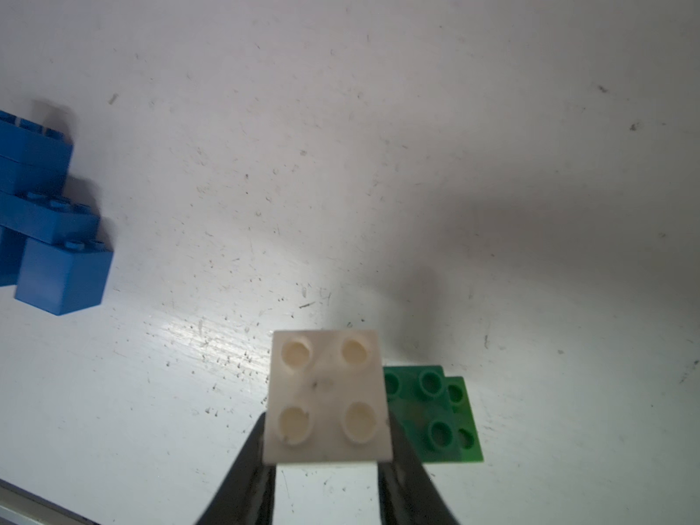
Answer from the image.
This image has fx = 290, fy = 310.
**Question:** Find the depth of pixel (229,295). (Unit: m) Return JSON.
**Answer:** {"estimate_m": 0.199}

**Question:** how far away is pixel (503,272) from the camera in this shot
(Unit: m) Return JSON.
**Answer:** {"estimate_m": 0.201}

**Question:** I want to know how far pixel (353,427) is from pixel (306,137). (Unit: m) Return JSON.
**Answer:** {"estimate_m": 0.167}

